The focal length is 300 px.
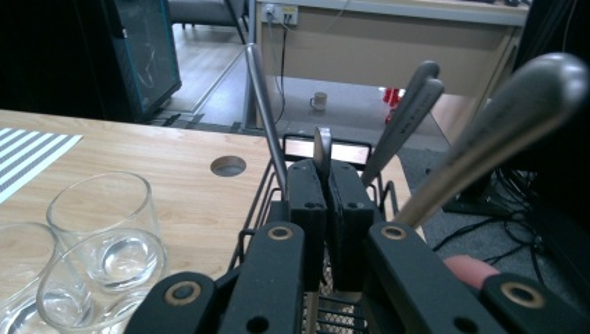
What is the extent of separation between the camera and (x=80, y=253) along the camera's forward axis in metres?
0.213

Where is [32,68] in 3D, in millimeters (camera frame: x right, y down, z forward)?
(-1109, -421, 1276)

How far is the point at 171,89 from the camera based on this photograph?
1940 mm

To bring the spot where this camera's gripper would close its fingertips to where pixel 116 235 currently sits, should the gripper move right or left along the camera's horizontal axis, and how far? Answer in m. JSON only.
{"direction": "left", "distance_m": 0.144}

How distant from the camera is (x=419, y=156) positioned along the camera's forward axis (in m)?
1.666

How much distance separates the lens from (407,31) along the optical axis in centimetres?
139.7

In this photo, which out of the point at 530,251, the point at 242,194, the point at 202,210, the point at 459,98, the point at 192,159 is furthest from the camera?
the point at 459,98

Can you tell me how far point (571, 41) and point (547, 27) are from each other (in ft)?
0.290

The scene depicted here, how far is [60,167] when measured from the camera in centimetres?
39.9

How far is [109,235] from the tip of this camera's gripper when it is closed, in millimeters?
186

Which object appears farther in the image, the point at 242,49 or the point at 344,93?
the point at 242,49

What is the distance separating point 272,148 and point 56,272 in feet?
0.530

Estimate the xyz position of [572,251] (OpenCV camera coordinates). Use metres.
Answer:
(0.960, 0.287, 1.031)

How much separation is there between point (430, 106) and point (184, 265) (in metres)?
0.257

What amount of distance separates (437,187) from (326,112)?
6.490 feet

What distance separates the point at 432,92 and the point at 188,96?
211.5cm

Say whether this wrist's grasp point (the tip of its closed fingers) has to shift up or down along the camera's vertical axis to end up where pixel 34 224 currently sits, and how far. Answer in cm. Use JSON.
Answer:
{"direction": "down", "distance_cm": 3.3}

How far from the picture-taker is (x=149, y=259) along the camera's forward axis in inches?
10.86

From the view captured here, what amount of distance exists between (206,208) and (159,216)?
53 millimetres

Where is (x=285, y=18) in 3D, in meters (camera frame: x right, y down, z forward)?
(-0.034, -0.697, 1.407)

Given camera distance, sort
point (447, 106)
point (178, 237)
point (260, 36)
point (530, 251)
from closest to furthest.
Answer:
point (178, 237) → point (530, 251) → point (260, 36) → point (447, 106)

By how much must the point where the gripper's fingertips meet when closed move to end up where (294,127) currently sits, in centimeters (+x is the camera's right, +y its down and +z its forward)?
(-0.3, -25.4, 172.3)

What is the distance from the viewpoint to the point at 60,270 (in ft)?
0.645

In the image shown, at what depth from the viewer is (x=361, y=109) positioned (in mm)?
2097

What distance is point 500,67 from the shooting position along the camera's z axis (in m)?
1.437

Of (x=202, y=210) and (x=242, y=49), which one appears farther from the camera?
(x=242, y=49)

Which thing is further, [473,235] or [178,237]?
[473,235]
